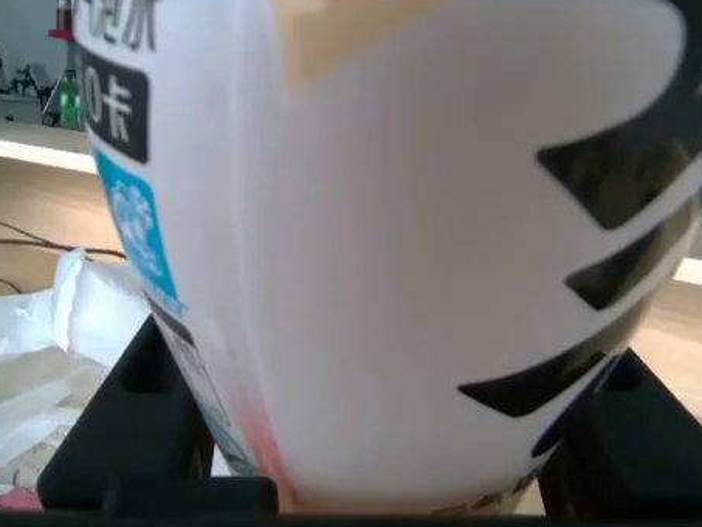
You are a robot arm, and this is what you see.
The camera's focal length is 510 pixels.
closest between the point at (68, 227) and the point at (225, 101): point at (225, 101)
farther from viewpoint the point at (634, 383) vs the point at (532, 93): point at (634, 383)
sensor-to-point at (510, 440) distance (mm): 68
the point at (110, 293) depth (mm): 250
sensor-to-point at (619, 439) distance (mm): 75
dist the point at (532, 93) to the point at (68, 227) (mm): 769
